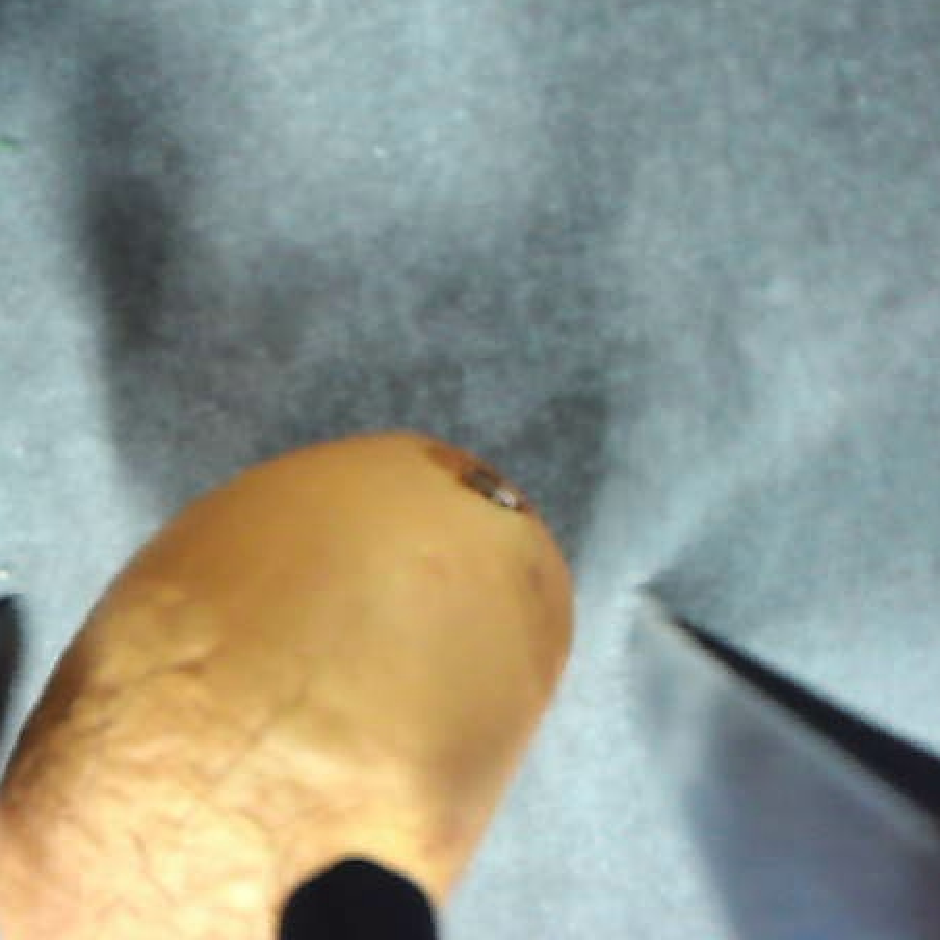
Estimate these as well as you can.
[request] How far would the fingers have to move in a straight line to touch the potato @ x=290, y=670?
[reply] 0.022 m
